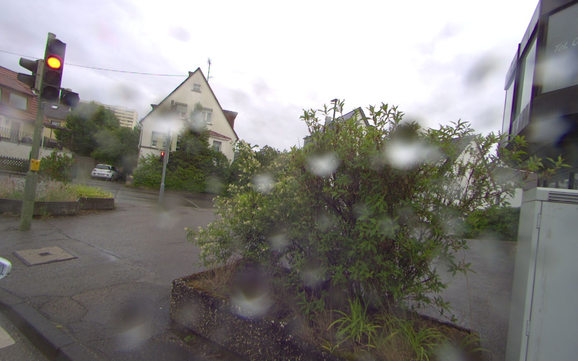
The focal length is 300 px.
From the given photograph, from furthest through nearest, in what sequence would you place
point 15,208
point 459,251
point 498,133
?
point 15,208 → point 459,251 → point 498,133

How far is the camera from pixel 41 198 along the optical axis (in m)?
6.86

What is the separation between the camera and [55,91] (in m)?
5.38

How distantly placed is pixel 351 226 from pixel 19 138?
3615cm

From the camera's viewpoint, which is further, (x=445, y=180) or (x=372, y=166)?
(x=372, y=166)

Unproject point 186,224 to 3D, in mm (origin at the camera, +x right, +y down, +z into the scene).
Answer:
(-2782, 919, 7965)

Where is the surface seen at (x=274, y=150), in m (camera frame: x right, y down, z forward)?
(-2.14, -4.97, 40.64)

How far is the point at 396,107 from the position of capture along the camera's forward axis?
217 cm

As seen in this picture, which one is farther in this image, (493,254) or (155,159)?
(155,159)

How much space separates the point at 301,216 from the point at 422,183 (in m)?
1.36

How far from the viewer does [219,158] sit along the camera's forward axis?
986 inches

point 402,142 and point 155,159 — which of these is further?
point 155,159

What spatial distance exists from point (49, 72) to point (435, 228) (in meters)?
6.65

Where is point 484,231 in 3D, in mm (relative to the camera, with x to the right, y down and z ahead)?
(1429, 305, 2189)

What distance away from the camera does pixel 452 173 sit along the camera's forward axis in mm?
2536

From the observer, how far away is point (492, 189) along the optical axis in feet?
6.89

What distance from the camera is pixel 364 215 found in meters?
2.12

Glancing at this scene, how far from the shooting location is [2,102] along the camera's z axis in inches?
1036

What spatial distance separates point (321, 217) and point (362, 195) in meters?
0.57

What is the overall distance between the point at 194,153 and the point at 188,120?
4225 millimetres

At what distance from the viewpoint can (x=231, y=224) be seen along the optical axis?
8.74 m

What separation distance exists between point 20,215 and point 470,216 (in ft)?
26.9

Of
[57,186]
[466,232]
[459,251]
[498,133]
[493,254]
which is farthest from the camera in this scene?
[493,254]
